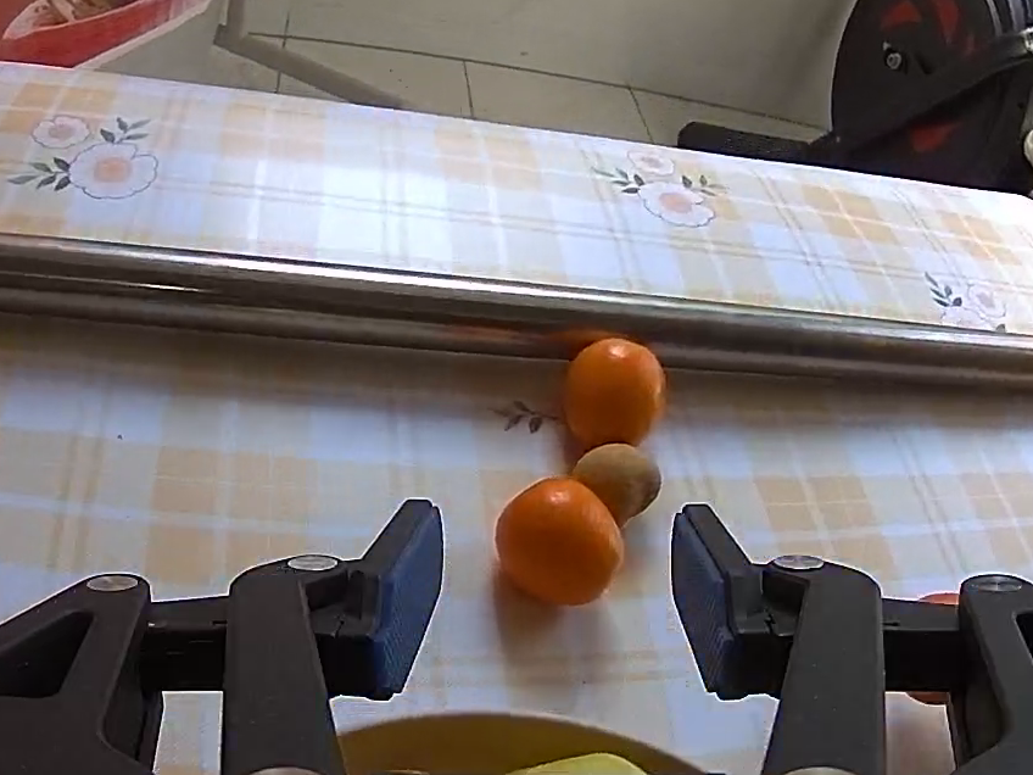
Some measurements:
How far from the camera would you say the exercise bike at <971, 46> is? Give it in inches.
The camera is 44 inches from the exercise bike at <971, 46>.
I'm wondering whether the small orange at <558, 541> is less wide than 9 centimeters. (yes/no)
yes
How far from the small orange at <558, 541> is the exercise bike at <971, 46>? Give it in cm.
Roughly 112 centimeters.
